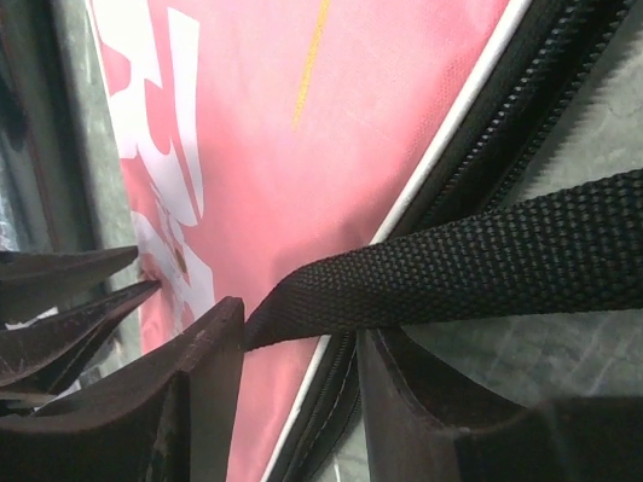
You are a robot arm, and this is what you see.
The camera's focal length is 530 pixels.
* **distance camera to the spot at 249,434:** 22 cm.
* **the spot at 96,75 compared to the spot at 284,219, nearer:** The spot at 284,219.
* **closer to viewer the spot at 71,112 vs the spot at 200,367:** The spot at 200,367.
* **nearer the camera, the spot at 149,402 or the spot at 390,191:** The spot at 149,402.
